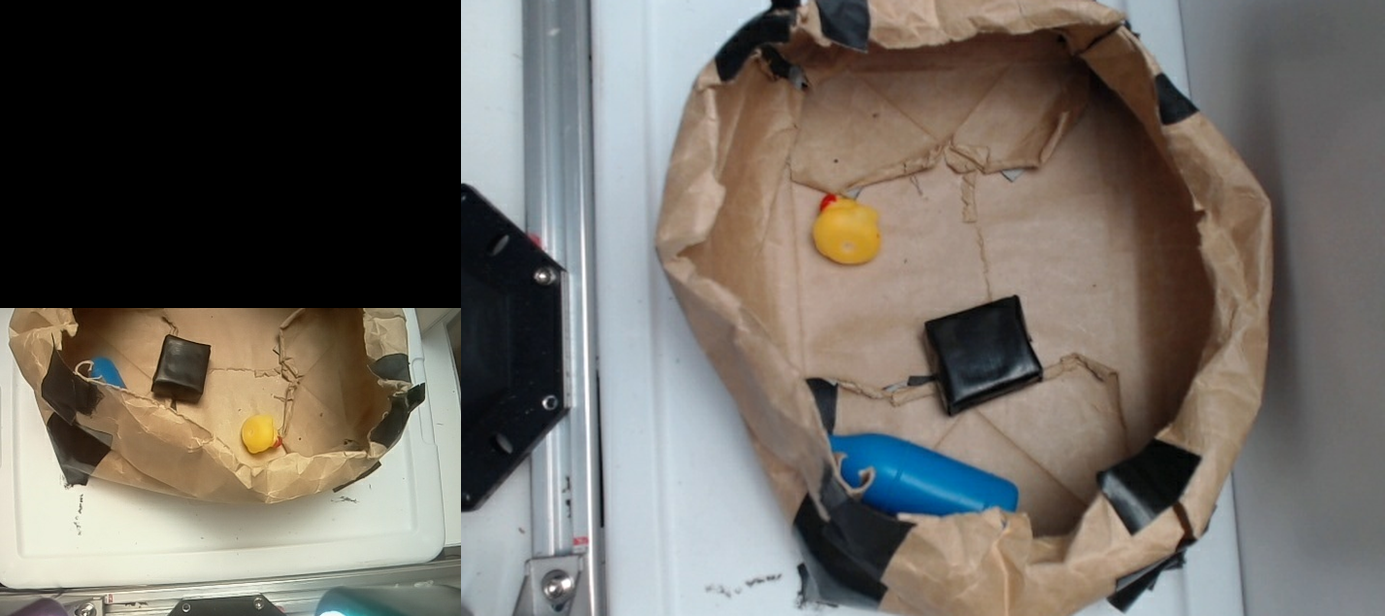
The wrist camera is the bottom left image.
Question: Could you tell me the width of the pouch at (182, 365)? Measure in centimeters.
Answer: Approximately 4.4 centimeters.

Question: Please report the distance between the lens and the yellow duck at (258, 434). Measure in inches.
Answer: Approximately 11.2 inches.

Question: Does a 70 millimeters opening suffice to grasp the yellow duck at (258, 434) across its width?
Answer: Yes.

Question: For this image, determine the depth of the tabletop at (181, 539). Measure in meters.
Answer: Approximately 0.301 meters.

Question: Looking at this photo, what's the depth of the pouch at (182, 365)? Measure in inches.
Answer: Approximately 11.0 inches.

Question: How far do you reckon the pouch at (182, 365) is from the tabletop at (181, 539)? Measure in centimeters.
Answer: Approximately 15.6 centimeters.

